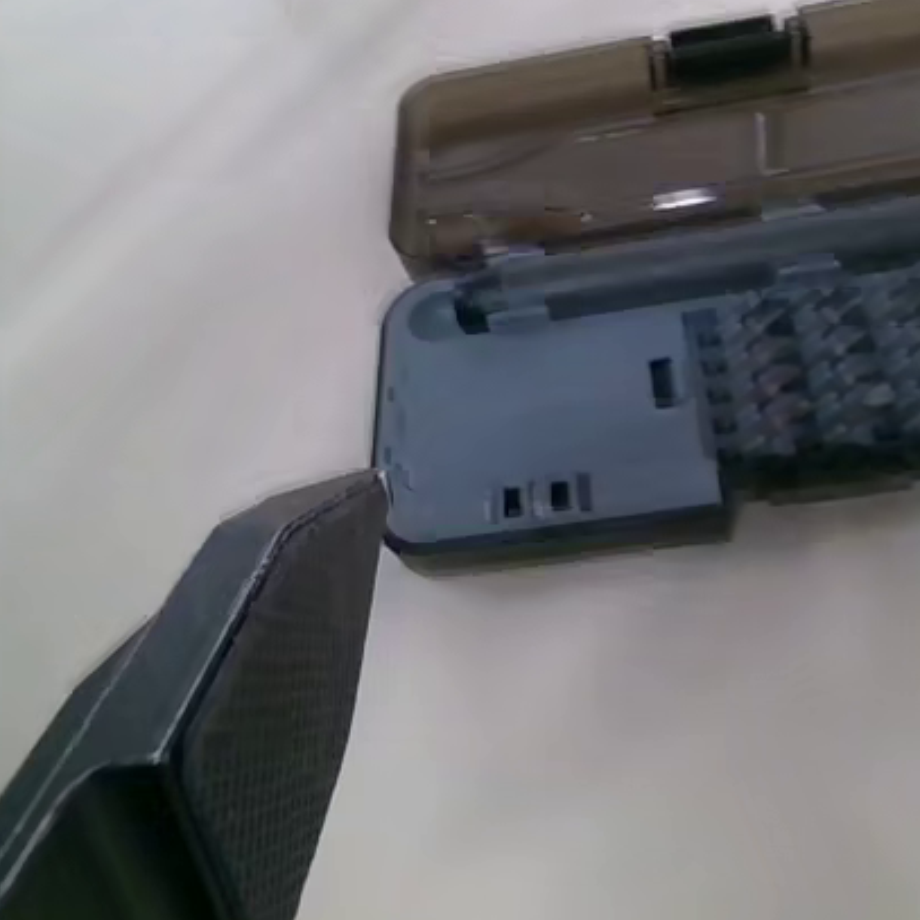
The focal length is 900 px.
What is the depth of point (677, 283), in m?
0.225
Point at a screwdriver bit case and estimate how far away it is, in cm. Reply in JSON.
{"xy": [860, 242], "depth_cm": 22.3}
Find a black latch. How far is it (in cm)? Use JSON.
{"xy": [740, 48], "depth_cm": 27.5}
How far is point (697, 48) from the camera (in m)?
0.277
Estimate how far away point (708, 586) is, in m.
0.194
